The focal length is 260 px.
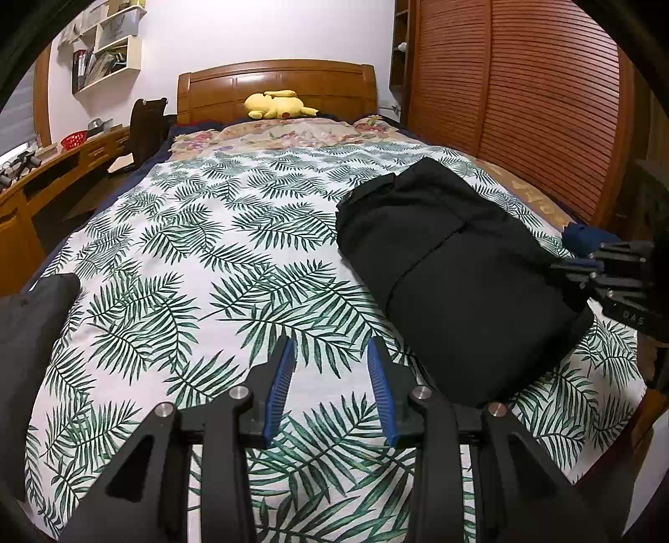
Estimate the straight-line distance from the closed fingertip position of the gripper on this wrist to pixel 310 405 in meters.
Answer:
0.089

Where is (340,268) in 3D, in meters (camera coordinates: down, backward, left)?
(-0.012, -0.336, -0.010)

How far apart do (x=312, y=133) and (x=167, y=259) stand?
116.5cm

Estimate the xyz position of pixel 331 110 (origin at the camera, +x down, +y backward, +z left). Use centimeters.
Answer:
(-120.4, -156.0, 0.3)

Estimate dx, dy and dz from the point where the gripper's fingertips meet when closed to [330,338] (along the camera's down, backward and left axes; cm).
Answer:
(2.4, -11.5, 0.2)

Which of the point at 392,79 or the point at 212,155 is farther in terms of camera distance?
the point at 392,79

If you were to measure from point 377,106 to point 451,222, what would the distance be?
194.9 cm

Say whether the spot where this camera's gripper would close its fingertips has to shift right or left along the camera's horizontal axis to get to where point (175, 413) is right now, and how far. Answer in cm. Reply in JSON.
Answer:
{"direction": "left", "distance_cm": 5.0}

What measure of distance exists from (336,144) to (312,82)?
3.070 feet

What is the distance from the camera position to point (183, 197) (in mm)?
514

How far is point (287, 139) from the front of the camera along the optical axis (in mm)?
1138

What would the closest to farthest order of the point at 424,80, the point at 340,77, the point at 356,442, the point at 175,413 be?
the point at 175,413, the point at 356,442, the point at 424,80, the point at 340,77

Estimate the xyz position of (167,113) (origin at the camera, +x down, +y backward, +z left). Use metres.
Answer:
(-1.185, -1.283, 1.186)

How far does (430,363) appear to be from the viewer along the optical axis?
7.42 inches

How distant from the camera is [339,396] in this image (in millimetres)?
194

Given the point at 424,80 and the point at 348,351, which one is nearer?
the point at 348,351

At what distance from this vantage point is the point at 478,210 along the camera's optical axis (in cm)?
21.2

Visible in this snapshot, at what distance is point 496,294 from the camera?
17.1 cm

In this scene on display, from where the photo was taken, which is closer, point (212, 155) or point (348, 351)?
point (348, 351)

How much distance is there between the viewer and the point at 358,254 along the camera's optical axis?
0.957 feet

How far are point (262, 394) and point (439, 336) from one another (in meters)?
0.149

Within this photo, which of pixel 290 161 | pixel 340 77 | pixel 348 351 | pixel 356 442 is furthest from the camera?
pixel 340 77

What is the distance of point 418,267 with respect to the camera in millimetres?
216

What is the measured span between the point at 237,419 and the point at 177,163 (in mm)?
1059

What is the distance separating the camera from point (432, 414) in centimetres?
6.4

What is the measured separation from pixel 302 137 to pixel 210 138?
54.2 centimetres

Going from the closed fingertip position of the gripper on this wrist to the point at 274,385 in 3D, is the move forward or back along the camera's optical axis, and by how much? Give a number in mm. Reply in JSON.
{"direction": "back", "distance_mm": 48}
